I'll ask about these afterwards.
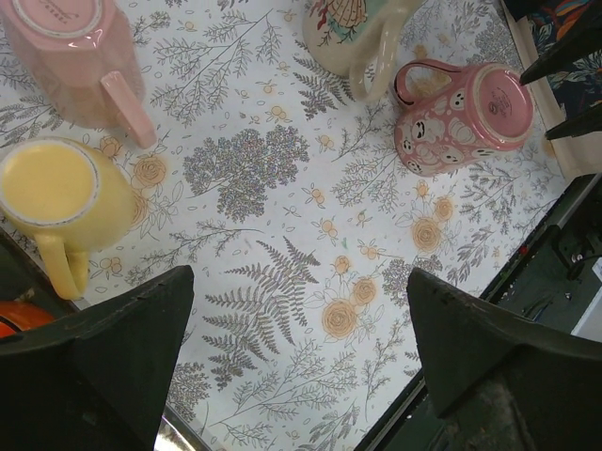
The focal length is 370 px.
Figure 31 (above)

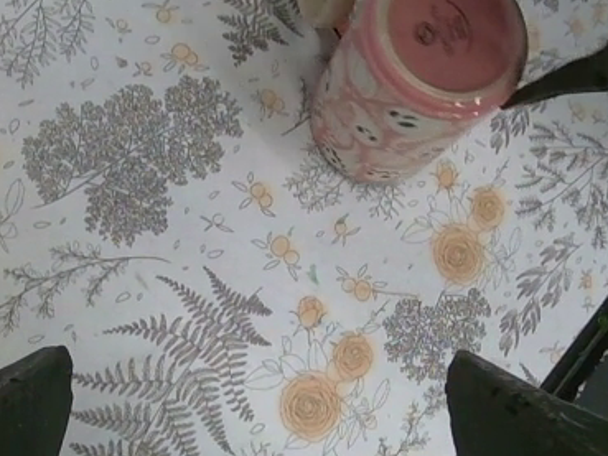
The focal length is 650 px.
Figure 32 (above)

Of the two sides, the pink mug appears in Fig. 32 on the right.
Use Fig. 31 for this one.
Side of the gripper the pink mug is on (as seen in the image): right
